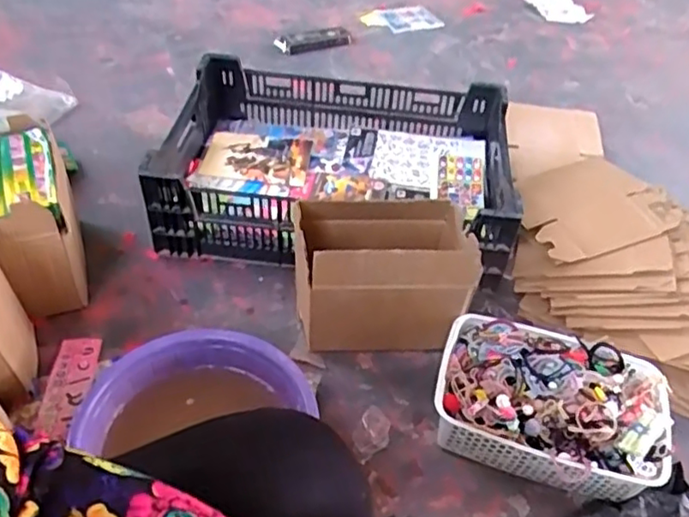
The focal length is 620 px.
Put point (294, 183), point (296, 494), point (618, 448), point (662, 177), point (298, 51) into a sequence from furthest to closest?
point (298, 51), point (662, 177), point (294, 183), point (618, 448), point (296, 494)

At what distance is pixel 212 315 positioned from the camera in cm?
102.7

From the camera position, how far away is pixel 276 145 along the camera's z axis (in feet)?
3.96

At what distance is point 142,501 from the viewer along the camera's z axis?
0.28 m

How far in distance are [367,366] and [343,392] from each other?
0.185ft

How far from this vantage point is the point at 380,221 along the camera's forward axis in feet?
2.98

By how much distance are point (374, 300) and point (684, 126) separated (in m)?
1.08

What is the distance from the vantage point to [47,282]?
3.198ft

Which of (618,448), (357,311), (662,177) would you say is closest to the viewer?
(618,448)

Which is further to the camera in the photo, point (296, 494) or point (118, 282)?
point (118, 282)

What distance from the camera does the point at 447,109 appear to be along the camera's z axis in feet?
4.03

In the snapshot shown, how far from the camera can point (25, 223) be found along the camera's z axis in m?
0.88

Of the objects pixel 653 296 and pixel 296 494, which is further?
pixel 653 296

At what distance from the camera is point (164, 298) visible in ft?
3.40

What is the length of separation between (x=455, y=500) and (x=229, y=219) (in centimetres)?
54.4

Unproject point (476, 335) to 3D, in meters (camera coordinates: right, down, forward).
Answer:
(0.192, 0.113, 0.906)

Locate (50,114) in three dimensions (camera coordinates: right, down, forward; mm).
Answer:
(-709, -348, 1493)

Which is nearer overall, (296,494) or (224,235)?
(296,494)

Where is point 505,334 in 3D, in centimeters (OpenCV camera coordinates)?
(22.9, 10.8, 88.3)

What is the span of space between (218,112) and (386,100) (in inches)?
13.39

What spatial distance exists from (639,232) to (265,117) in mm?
747

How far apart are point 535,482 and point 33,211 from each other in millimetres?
791

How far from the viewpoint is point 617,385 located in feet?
2.66
